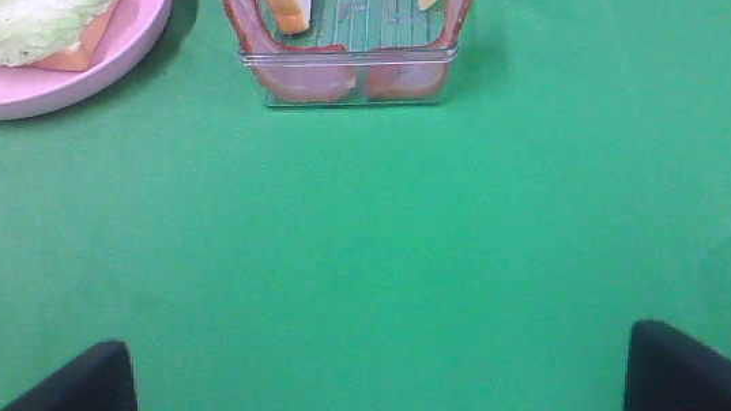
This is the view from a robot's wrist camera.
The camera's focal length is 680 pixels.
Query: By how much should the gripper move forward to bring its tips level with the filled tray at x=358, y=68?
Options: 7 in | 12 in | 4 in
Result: 12 in
